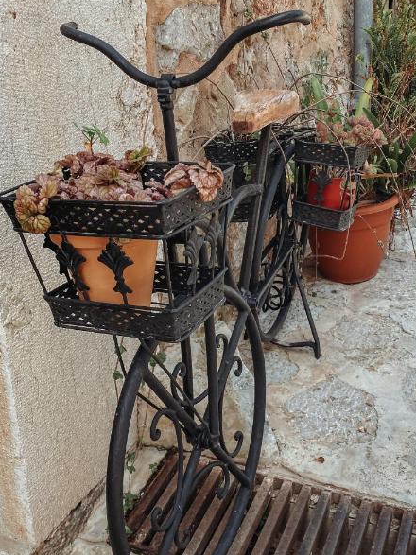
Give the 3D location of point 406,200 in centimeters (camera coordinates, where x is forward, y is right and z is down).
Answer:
(286, 91, -35)

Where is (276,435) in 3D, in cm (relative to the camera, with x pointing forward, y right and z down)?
(194, 21, 48)

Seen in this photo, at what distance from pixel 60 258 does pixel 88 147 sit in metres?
0.36

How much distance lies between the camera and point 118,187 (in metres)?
1.03

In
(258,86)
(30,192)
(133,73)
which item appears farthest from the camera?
(258,86)

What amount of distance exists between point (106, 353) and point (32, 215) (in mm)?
729

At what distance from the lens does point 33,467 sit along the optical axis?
145cm

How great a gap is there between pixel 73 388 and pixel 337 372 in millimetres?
1028

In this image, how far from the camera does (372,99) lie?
9.90 ft

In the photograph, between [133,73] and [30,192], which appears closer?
[30,192]

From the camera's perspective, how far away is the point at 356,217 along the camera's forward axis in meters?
2.65

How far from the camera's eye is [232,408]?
2.02m

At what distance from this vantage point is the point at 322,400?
6.82 feet

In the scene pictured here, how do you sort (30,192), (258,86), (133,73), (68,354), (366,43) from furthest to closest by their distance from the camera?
(366,43) → (258,86) → (68,354) → (133,73) → (30,192)

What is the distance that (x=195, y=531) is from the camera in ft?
5.43

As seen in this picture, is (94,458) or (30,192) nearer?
(30,192)

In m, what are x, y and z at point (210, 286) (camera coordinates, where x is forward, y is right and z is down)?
(1.18, 0.00, 0.02)

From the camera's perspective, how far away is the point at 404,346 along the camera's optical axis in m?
2.33

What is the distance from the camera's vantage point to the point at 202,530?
5.40ft

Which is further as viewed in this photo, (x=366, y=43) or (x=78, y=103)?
(x=366, y=43)

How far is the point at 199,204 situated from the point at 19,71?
500mm

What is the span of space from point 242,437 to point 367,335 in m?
0.93

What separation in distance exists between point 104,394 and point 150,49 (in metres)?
0.96
